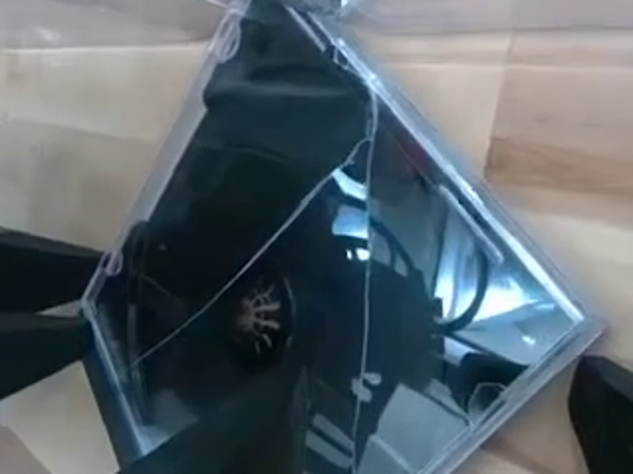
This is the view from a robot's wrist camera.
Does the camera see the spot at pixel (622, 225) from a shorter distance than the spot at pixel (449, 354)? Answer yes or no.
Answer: Yes.
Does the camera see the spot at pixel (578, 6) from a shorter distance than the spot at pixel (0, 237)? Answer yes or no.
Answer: Yes.
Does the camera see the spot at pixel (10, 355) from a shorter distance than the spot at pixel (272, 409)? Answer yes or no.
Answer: No.
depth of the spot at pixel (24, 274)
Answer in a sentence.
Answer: From the lens, the spot at pixel (24, 274) is about 0.217 m away.
